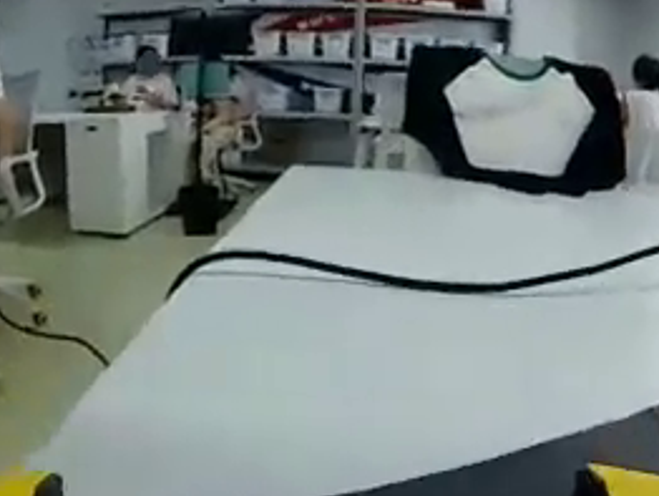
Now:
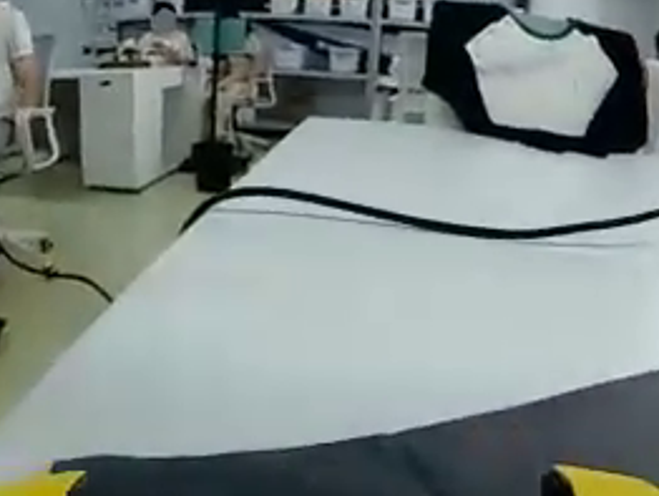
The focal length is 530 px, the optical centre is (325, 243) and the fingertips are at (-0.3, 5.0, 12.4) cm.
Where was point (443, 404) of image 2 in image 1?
[415, 463]
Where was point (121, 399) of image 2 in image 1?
[120, 461]
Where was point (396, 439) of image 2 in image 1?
[369, 495]
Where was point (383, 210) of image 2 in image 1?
[365, 270]
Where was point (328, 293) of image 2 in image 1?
[310, 357]
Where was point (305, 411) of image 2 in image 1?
[292, 469]
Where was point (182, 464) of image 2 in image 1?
out of view
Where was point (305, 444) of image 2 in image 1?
out of view
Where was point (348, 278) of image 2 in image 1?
[329, 341]
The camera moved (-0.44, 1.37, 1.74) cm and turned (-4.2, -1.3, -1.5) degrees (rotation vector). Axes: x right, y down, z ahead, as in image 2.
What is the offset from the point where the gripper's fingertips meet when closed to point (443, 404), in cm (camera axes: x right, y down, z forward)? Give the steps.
Same point in image 1: (415, 463)
Lens distortion: noticeable, but triangulation still works here
With the camera's turn undone = (415, 463) rotated by (4.2, 1.3, 1.5) degrees = (420, 422)
Parallax in x = 420 − 443 = -23 px
Pixels from centre = 420 − 325 = 95 px
Depth = (focal length × move right − pixels from centre × move ahead) ÷ parallax = (530 × (-0.44) − 95 × 1.74) ÷ (-23) = (-233.2 − 165.3) ÷ (-23) = -398.5 ÷ (-23) = 17.3 cm
Right of the camera ≈ 4.1 cm
Down from the camera ≈ 5.5 cm
Offset = (right, down, depth) − fingertips = (4.1, 5.5, 17.3) − (-0.3, 5.0, 12.4) = (4.4, 0.5, 4.9) cm
Between the fingers? no
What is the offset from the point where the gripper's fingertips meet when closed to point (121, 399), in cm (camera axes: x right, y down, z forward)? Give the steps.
Same point in image 1: (120, 461)
Lens distortion: too large to triangulate
Depth by eye ≈ 16.4 cm
Right of the camera ≈ -6.9 cm
Down from the camera ≈ 5.3 cm
Offset = (right, down, depth) − fingertips = (-6.9, 5.3, 16.4) − (-0.3, 5.0, 12.4) = (-6.6, 0.3, 4.0) cm
Between the fingers? no
